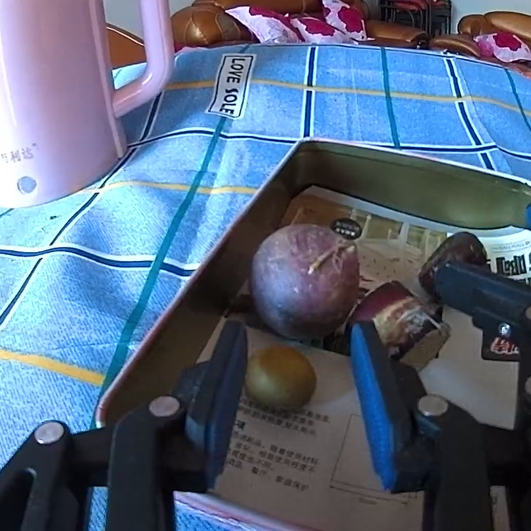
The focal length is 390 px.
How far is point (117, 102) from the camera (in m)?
0.285
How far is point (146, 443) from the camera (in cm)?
6.4
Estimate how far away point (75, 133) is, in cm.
25.5
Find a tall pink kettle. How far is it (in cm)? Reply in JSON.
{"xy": [42, 104], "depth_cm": 22.7}
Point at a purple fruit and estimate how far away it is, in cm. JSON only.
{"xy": [304, 277], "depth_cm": 14.1}
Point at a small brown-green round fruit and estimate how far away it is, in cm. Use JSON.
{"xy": [279, 375], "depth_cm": 13.1}
